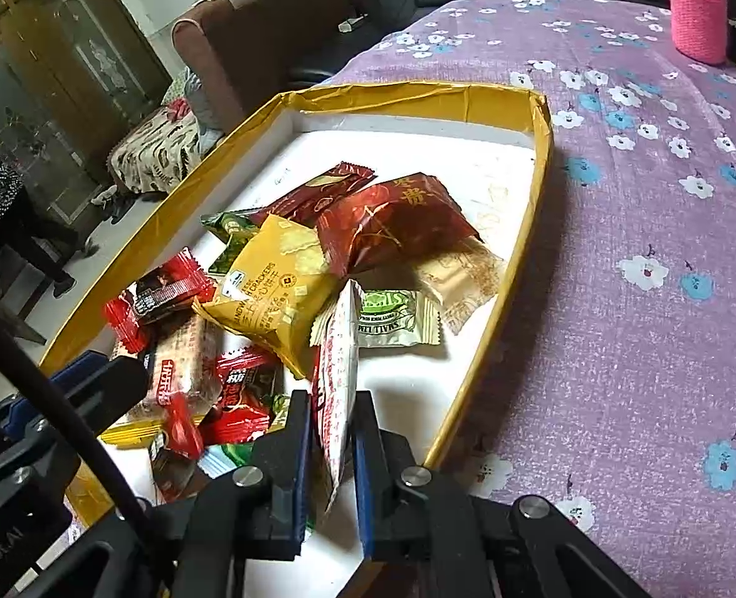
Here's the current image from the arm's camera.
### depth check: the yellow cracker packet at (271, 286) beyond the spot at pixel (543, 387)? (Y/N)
Y

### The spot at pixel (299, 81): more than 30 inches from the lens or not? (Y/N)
Y

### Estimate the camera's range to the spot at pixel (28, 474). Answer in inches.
2.3 inches

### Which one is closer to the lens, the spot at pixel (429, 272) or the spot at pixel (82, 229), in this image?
the spot at pixel (429, 272)

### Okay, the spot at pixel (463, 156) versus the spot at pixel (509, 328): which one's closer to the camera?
the spot at pixel (509, 328)

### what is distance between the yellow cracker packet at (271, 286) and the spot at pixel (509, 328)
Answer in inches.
4.2 inches

